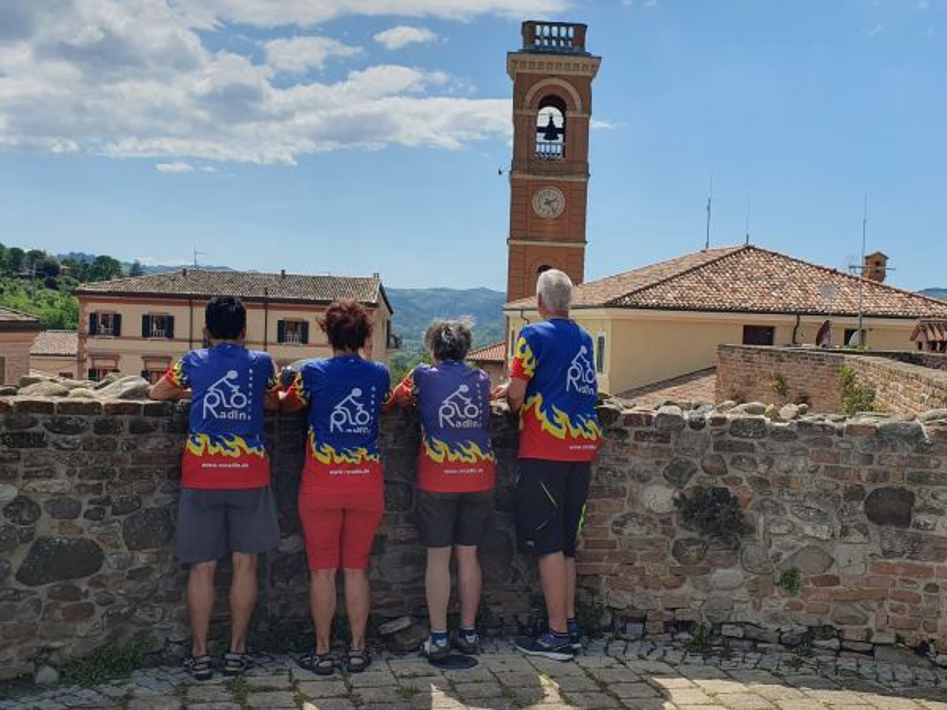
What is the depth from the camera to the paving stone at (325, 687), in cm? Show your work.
Edge pixels: (297, 689), (345, 686)
Actual span parallel to the image plane ≈ 22.9 cm
Apparent span = √((345 − 297)² + (689 − 686)²) = 48 px
Focal length ≈ 950 px
Depth = focal length × actual span ÷ apparent span = 950 × 22.9 ÷ 48 = 453.2 cm
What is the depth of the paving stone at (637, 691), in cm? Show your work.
Edge pixels: (610, 690), (656, 690)
Actual span parallel to the image plane ≈ 22.6 cm
Apparent span = 656 − 610 = 46 px
Depth = focal length × actual span ÷ apparent span = 950 × 22.6 ÷ 46 = 466.7 cm
